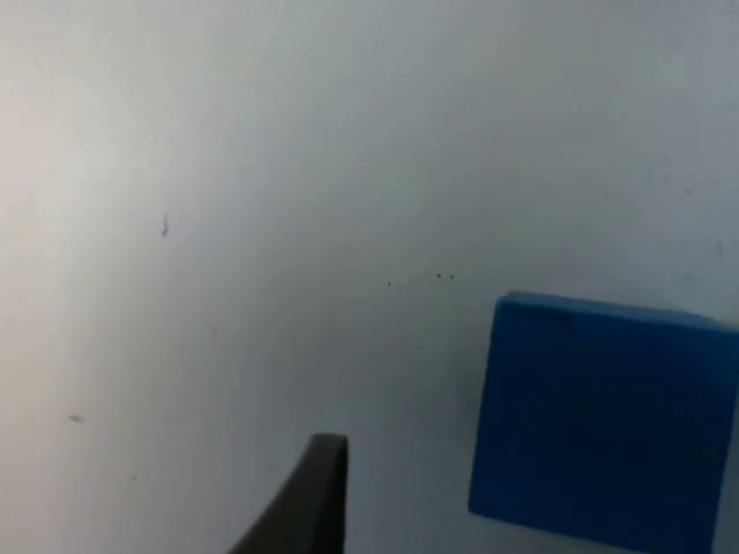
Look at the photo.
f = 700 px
Question: Estimate, in the real 3D scene, the distance from pixel (495,417) to pixel (715,484).
Answer: 45 mm.

Question: Please identify which of pixel (114,529) and pixel (495,417) is nearest the camera.
Answer: Pixel (495,417).

Question: distance pixel (114,529) and pixel (694,118)
Answer: 223 mm.

Question: Give an estimate of the distance between pixel (79,328) and pixel (385,240).
Answer: 114 mm.

Question: depth of pixel (79,328)
Answer: 247 mm.

Question: How far does pixel (385,240) lie from the point of view of this shot?
Answer: 216 mm.

Question: What is the distance between the camera and pixel (694,118)?
Answer: 191 mm.

Question: Which is at less depth: pixel (715,484) or pixel (244,40)?
Answer: Pixel (715,484).

